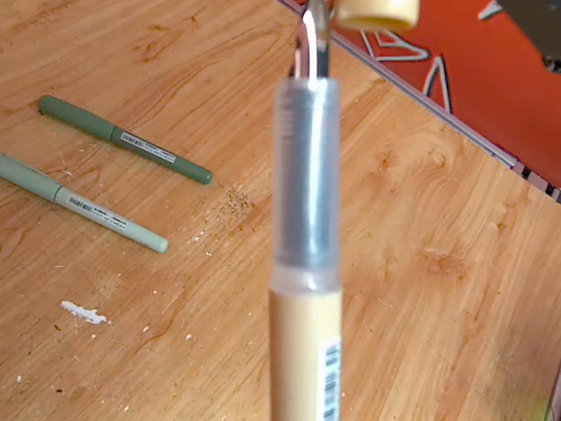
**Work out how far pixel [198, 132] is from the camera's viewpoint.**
Maybe 18.0 in.

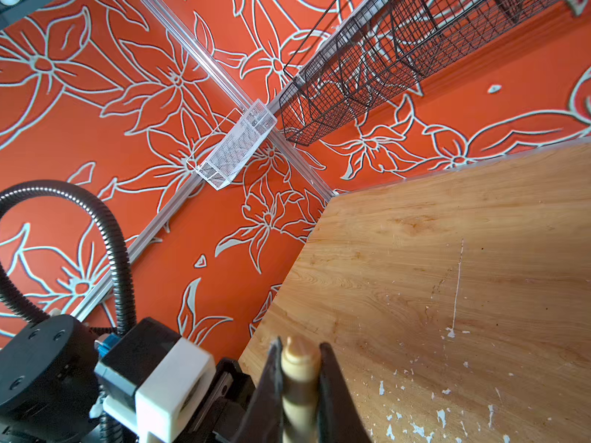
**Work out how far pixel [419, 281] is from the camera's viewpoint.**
Maybe 18.9 in.

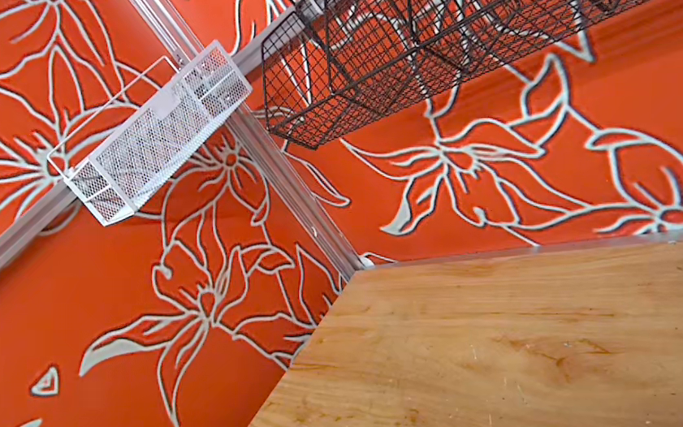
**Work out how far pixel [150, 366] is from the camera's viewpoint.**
Maybe 30.3 in.

